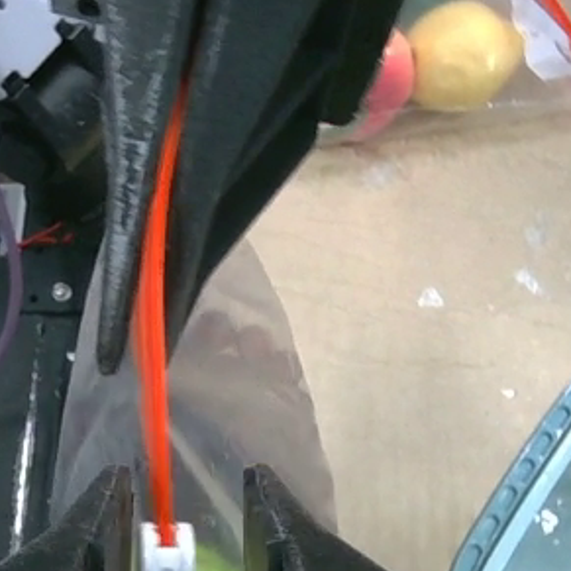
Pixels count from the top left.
estimated width of the yellow round fruit at (466,50): 7.7 centimetres
the yellow round fruit at (466,50) range from camera: 53.6 centimetres
